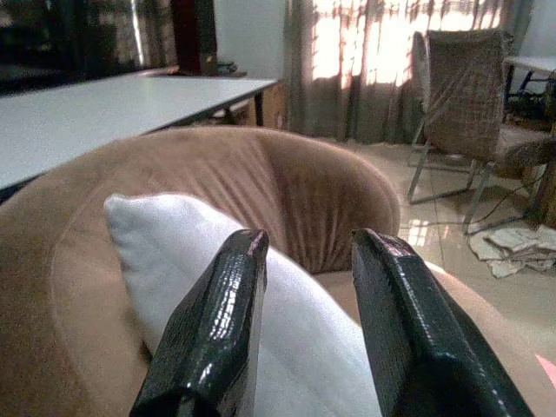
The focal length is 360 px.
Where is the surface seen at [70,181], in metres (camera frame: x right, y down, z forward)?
(-0.267, -0.035, 0.449)

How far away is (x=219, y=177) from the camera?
0.610 metres

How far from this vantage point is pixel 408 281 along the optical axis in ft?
0.231

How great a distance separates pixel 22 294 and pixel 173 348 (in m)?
0.353

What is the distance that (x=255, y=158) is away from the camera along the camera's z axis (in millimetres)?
690

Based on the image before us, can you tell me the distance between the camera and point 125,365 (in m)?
0.286

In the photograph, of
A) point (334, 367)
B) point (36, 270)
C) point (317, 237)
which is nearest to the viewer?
point (334, 367)

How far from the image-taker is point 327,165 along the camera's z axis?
735mm

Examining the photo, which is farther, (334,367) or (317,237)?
(317,237)

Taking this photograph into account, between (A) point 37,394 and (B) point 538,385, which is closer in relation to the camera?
(A) point 37,394

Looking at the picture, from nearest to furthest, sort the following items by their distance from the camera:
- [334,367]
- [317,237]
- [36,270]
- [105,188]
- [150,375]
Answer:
[150,375] < [334,367] < [36,270] < [105,188] < [317,237]

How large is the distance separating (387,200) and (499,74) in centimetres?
85.0

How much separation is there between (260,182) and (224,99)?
1.176ft

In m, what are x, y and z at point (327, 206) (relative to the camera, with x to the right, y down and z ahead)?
(0.096, -0.004, 0.739)

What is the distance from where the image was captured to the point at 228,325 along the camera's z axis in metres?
0.062

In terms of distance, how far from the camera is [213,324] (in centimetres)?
6.2

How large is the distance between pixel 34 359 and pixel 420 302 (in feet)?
1.080

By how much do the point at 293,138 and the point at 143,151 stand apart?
313mm

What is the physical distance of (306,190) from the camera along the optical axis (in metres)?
0.725

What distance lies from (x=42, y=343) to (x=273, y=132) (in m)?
0.543

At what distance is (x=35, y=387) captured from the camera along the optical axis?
0.872ft

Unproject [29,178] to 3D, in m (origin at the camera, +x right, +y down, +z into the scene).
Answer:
(-0.348, -0.042, 0.487)
